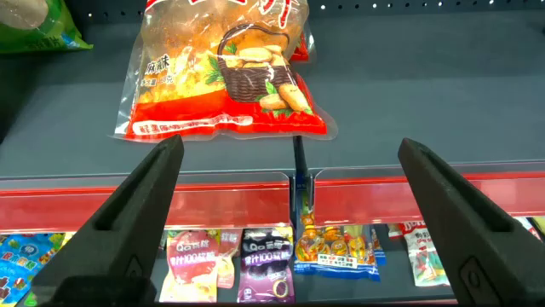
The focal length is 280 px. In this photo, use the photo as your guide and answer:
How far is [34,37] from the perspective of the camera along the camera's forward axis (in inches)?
12.84

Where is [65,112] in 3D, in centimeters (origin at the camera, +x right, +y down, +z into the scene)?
(-20.3, -4.5, 27.2)

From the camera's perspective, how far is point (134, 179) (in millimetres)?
96

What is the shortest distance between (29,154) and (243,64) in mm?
195

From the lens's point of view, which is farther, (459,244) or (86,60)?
(86,60)

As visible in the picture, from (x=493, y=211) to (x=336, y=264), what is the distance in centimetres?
46.6

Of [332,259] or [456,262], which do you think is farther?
[332,259]

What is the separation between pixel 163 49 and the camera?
23.4 centimetres

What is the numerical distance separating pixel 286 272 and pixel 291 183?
0.360 meters

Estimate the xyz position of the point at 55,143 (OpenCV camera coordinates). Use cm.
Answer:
(-19.0, -1.3, 24.3)

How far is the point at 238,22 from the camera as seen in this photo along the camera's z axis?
228 mm

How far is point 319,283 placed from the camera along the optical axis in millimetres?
515

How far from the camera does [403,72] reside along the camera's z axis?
308 mm

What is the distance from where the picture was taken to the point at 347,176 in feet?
0.698

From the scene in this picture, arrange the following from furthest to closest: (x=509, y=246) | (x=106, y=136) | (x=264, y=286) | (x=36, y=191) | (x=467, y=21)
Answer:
(x=264, y=286), (x=467, y=21), (x=106, y=136), (x=36, y=191), (x=509, y=246)

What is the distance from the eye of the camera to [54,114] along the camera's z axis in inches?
10.58

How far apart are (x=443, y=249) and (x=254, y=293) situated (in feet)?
1.565

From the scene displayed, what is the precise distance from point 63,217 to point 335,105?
0.819 feet

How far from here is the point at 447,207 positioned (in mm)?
93

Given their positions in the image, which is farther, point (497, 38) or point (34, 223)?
point (497, 38)

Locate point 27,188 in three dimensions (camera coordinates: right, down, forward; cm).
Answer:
(-18.8, 2.3, 21.3)

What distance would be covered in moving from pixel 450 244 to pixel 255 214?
14.9cm

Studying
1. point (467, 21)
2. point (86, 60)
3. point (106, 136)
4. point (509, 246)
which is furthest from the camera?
point (467, 21)
